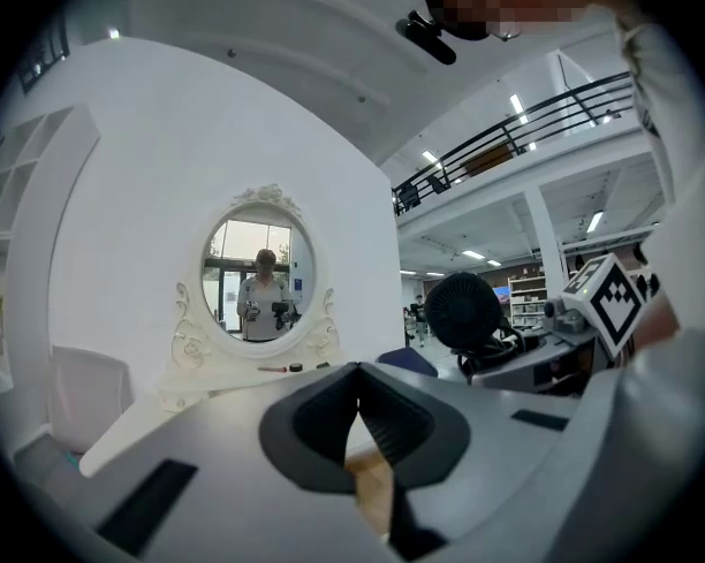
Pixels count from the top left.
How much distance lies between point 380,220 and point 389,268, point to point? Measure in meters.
About 0.307 meters.
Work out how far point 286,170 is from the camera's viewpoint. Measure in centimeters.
About 70.3 centimeters.
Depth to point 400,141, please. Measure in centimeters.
About 366.9 centimeters.
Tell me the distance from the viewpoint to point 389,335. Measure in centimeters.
About 95.1 centimeters.
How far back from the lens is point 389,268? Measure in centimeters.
About 101.8 centimeters.
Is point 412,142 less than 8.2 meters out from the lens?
Yes.
